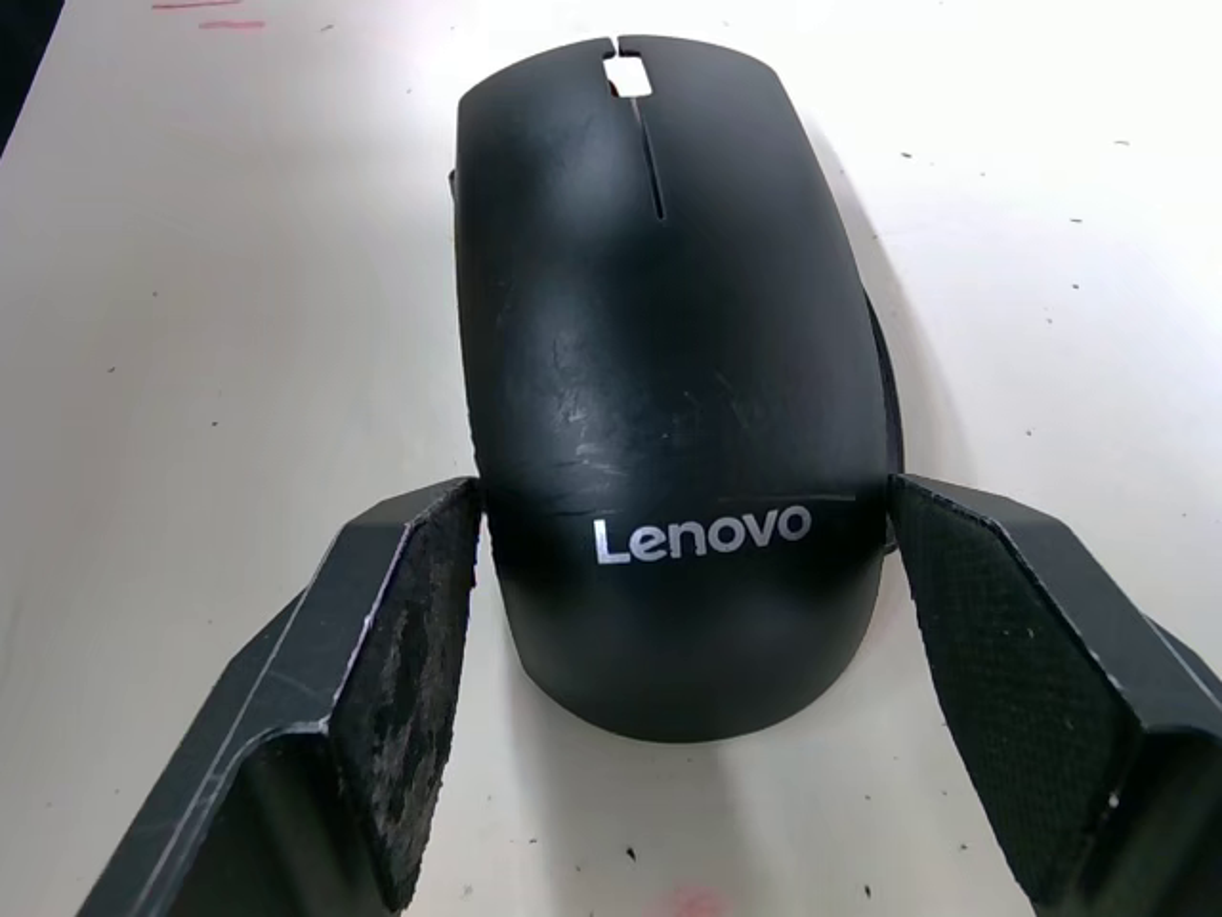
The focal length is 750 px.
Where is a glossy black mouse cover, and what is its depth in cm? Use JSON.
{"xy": [673, 358], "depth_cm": 10.0}
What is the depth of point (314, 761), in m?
0.056
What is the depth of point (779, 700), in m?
0.096
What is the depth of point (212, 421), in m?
0.121
